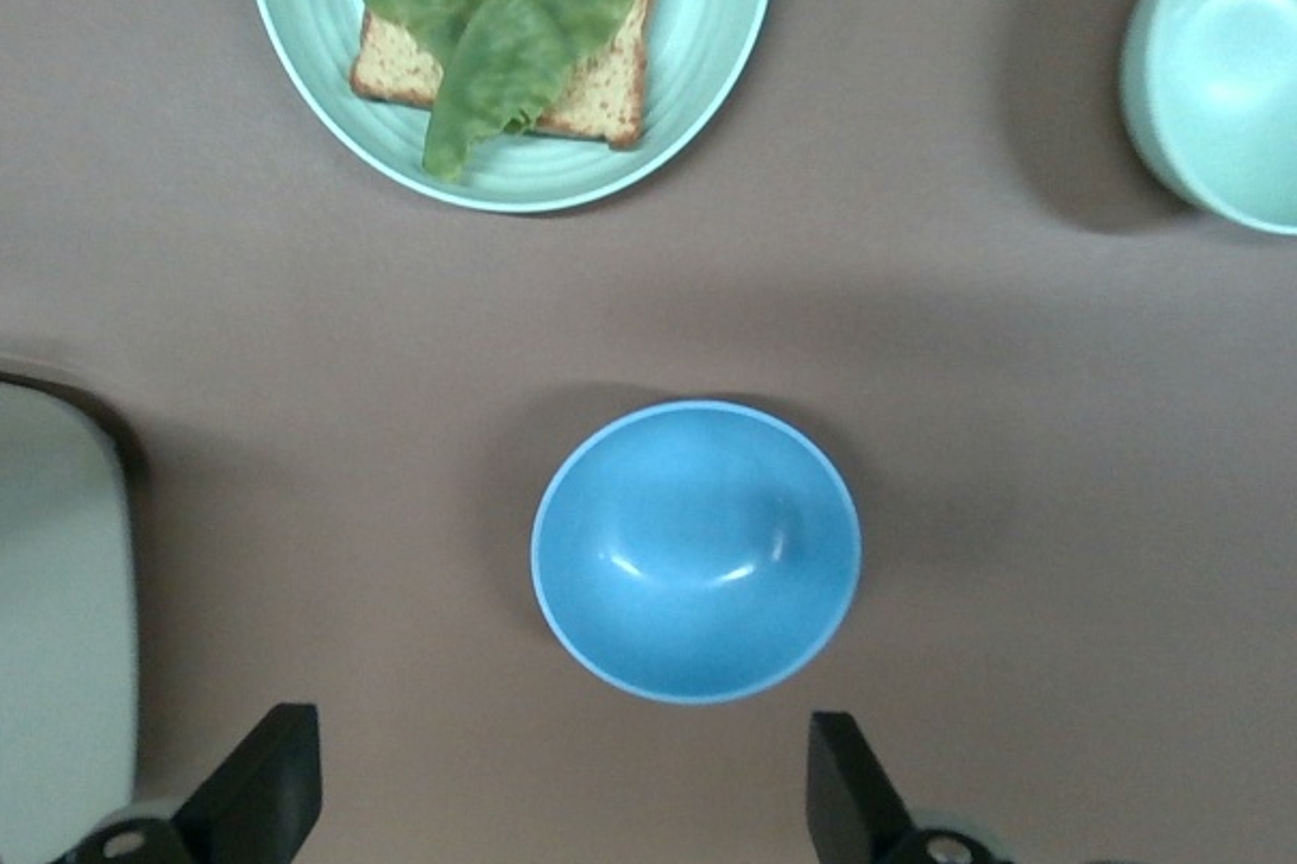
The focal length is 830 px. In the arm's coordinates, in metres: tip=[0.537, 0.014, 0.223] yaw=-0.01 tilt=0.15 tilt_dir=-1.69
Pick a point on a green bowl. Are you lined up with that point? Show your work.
Green bowl: at (1208, 67)
Spot straight below the gripper: (601, 473)
Error right in the image ≈ 0.247 m
Error up in the image ≈ 0.162 m
Image right, in the arm's axes = (cos(yaw), sin(yaw)) = (cos(-0.01), sin(-0.01)) = (1.000, -0.010)
Image up, in the arm's axes = (-sin(yaw), cos(yaw)) = (0.010, 1.000)
Move = error right * image right + error up * image up = 0.247 * (1.000, -0.010) + 0.162 * (0.010, 1.000) = (0.249, 0.160) m
Target = tip + move = (0.537, 0.014) + (0.249, 0.160) = (0.786, 0.174) m
Length of the move = sqrt(0.249^2 + 0.160^2) = 0.296 m
Lined up (within 0.02 m)? 0.296 >= 0.02, so no
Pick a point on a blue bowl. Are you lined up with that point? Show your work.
Blue bowl: at (693, 545)
Spot straight below the gripper: (601, 473)
Error right in the image ≈ 0.042 m
Error up in the image ≈ -0.043 m
Image right, in the arm's axes = (cos(yaw), sin(yaw)) = (cos(-0.01), sin(-0.01)) = (1.000, -0.010)
Image up, in the arm's axes = (-sin(yaw), cos(yaw)) = (0.010, 1.000)
Move = error right * image right + error up * image up = 0.042 * (1.000, -0.010) + (-0.043) * (0.010, 1.000) = (0.042, -0.043) m
Target = tip + move = (0.537, 0.014) + (0.042, -0.043) = (0.579, -0.029) m
Length of the move = sqrt(0.042^2 + (-0.043)^2) = 0.060 m
Lined up (within 0.02 m)? 0.060 >= 0.02, so no
